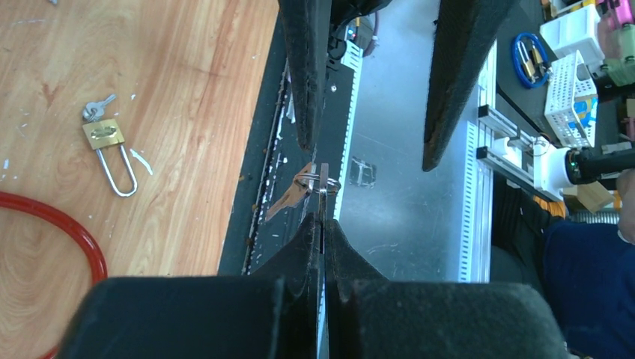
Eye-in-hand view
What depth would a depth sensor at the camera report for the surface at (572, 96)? 1.080 m
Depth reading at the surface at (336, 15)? 0.487 m
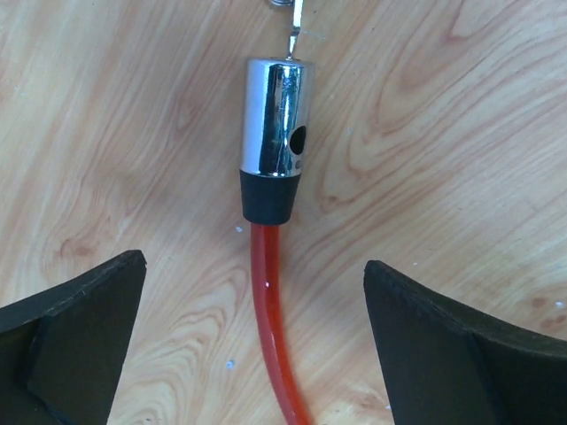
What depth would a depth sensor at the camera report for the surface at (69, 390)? 0.089 m
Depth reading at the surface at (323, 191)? 0.161 m
